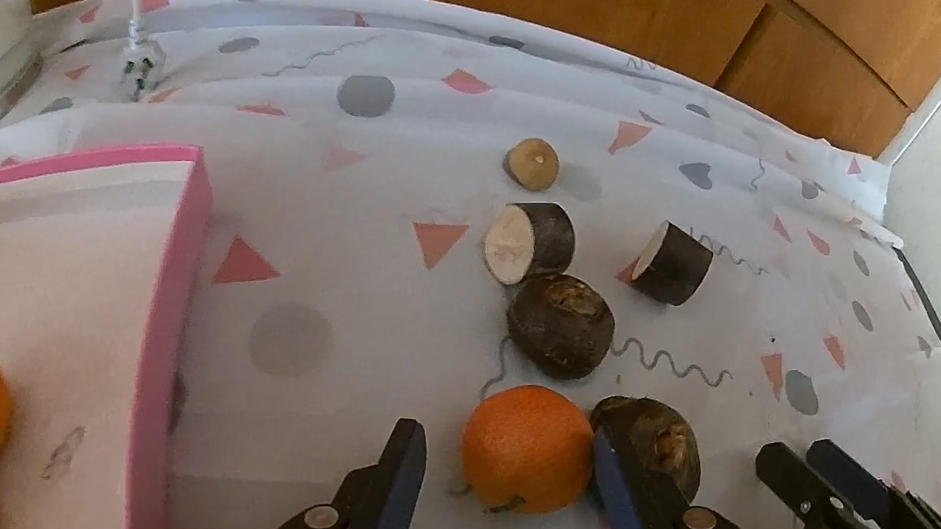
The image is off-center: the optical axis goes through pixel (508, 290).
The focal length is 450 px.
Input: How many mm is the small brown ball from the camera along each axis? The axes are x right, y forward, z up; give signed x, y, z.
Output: 13, 223, 75
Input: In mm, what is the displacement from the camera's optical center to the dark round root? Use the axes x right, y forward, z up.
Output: 49, 137, -44
